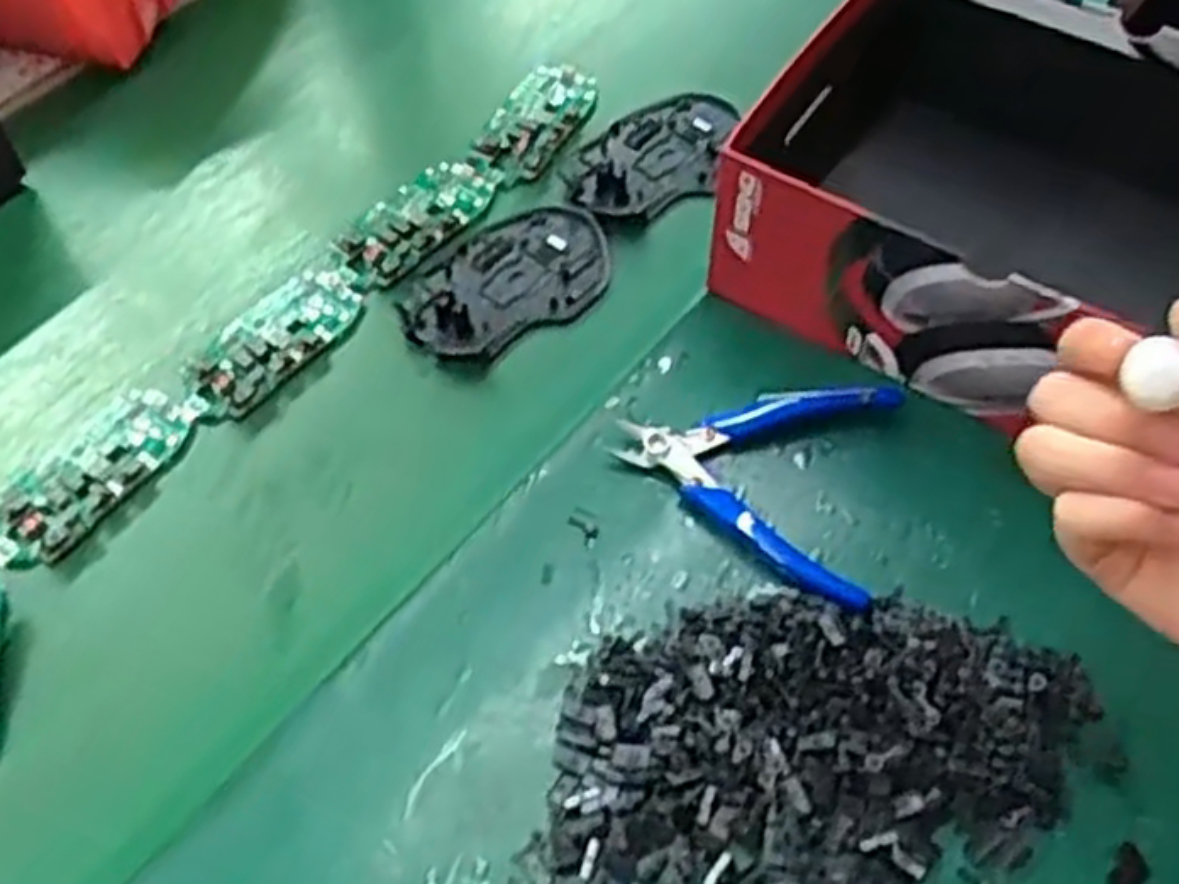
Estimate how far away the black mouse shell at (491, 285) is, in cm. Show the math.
Edge pixels: (406, 337), (607, 237)
True span ≈ 11.2 cm
Apparent span = sqrt((607 - 406)^2 + (337 - 237)^2) = 225 px
Focal length ≈ 1180 px
Distance = focal length * true span / apparent span = 1180 * 11.2 / 225 = 58.7 cm
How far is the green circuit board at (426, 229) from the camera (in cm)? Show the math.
Edge pixels: (355, 271), (491, 168)
True span ≈ 8.9 cm
Apparent span = sqrt((491 - 355)^2 + (271 - 168)^2) = 171 px
Distance = focal length * true span / apparent span = 1180 * 8.9 / 171 = 61.4 cm
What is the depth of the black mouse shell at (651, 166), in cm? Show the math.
Edge pixels: (566, 191), (740, 115)
True span ≈ 10.4 cm
Apparent span = sqrt((740 - 566)^2 + (191 - 115)^2) = 190 px
Distance = focal length * true span / apparent span = 1180 * 10.4 / 190 = 64.6 cm
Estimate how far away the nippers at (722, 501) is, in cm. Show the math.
Edge pixels: (617, 422), (869, 604)
True span ≈ 13.3 cm
Apparent span = sqrt((869 - 617)^2 + (604 - 422)^2) = 311 px
Distance = focal length * true span / apparent span = 1180 * 13.3 / 311 = 50.5 cm
